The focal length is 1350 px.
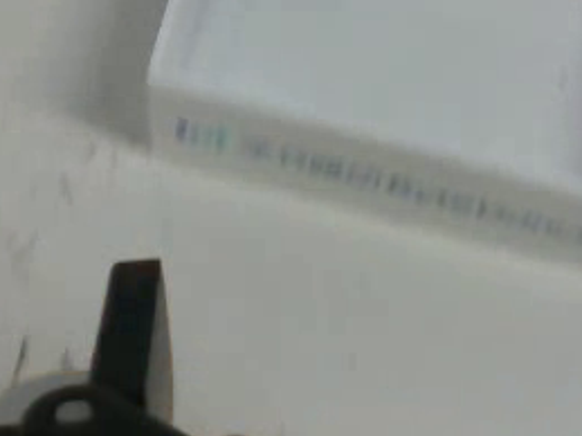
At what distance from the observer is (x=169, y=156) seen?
50.5 cm

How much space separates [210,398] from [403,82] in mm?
141

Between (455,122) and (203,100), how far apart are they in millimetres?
123

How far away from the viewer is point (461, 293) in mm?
504

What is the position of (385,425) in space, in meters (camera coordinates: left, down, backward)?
(-0.033, 0.073, -0.489)

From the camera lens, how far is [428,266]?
50.5 centimetres

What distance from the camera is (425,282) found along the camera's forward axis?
1.653 feet

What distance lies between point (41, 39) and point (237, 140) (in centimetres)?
10.0

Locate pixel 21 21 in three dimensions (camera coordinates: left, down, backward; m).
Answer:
(0.104, -0.076, -0.517)

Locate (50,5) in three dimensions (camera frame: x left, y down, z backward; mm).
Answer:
(93, -82, -520)

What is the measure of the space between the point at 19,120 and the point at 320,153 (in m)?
0.124

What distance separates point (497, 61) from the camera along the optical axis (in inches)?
20.73

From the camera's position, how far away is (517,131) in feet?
1.707

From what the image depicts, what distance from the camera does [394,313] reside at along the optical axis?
50.0 cm

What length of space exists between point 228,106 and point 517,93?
14.0 cm

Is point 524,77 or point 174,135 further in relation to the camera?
point 524,77

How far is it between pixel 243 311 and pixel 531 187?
4.71 inches

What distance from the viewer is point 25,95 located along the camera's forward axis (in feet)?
1.673

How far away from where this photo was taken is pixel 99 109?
0.511m
